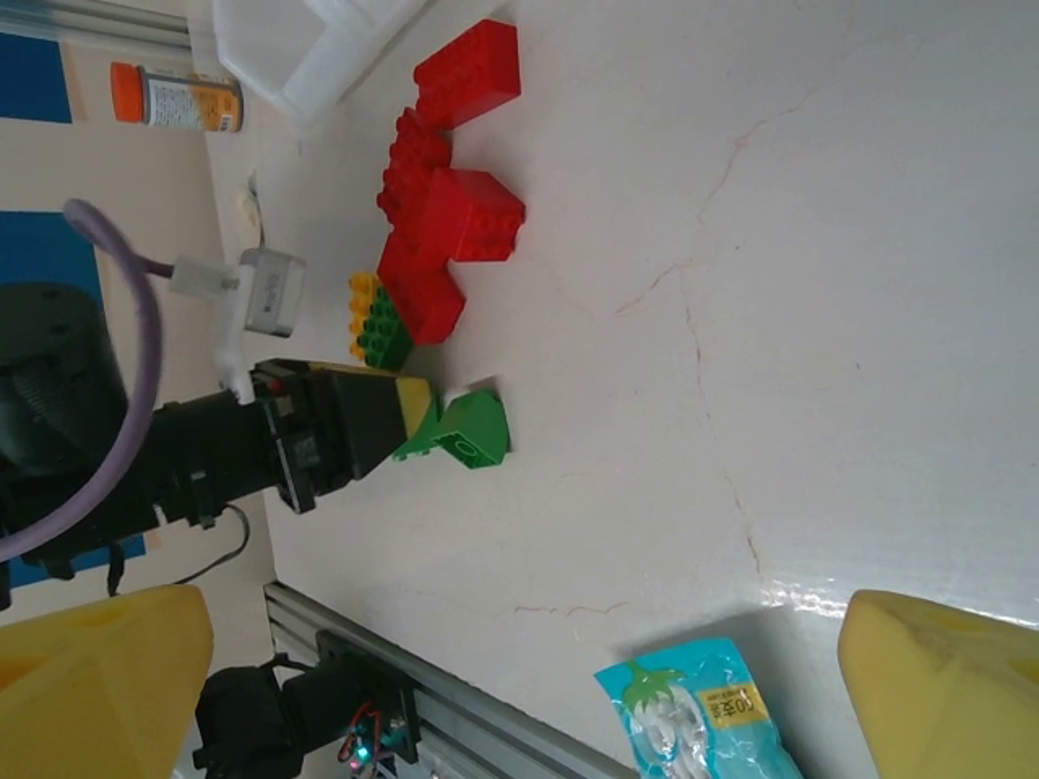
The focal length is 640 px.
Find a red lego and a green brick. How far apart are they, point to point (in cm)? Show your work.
Red lego: pixel (471, 77), depth ≈ 29.9 cm
Green brick: pixel (471, 434), depth ≈ 33.6 cm
Gap in the image plane ≈ 17.0 cm
Depth gap = 33.6 - 29.9 = 3.7 cm
Straight-line distance = √(gap in the image plane² + depth gap²) = √(17.0² + 3.7²) = 17.4 cm
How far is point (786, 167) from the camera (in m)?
0.205
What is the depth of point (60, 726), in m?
0.066
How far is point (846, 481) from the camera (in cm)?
20.4
